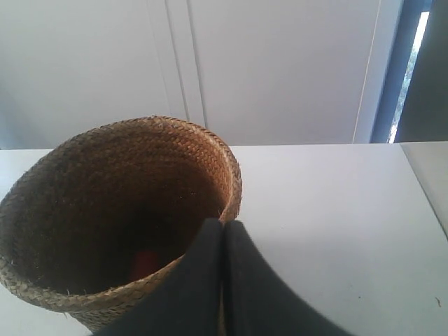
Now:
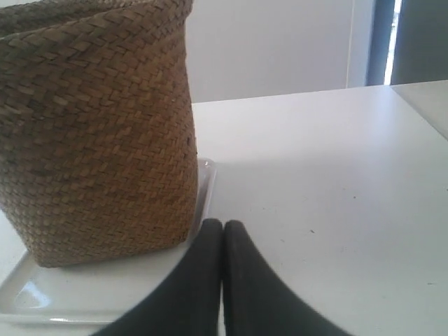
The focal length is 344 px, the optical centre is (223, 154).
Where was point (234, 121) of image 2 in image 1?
[255, 179]
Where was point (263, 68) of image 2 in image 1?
[280, 83]
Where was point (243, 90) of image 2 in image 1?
[259, 102]
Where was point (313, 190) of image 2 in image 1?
[325, 283]
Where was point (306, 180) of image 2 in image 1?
[319, 269]
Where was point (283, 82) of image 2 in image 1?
[299, 96]
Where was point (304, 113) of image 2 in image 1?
[319, 176]
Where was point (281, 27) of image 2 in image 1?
[300, 47]
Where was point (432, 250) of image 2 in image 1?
out of view
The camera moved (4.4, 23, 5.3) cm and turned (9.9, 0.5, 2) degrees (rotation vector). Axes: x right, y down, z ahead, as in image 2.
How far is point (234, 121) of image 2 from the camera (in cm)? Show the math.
Same point in image 1: (255, 179)
Lens distortion: small
Without the rotation = (255, 179) rotated by (-9.9, -0.5, -2) degrees = (255, 239)
Shift in y = 239 − 121 = 118 px
Pixels from centre = 239 − 154 = 85 px
Depth = (focal length × move down − pixels from centre × move ahead) ÷ shift = (344 × 23 − 85 × 5.3) ÷ 118 = (7912 − 450.5) ÷ 118 = 7461.5 ÷ 118 = 63.2 cm
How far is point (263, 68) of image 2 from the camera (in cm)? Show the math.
Same point in image 1: (280, 83)
Lens distortion: small
Without the rotation = (280, 83) rotated by (-9.9, -0.5, -2) degrees = (274, 142)
Shift in y = 142 − 68 = 74 px
Pixels from centre = 142 − 154 = -12 px
Depth = (focal length × move down − pixels from centre × move ahead) ÷ shift = (344 × 23 − (-12) × 5.3) ÷ 74 = (7912 − (-63.6)) ÷ 74 = 7975.6 ÷ 74 = 107.8 cm
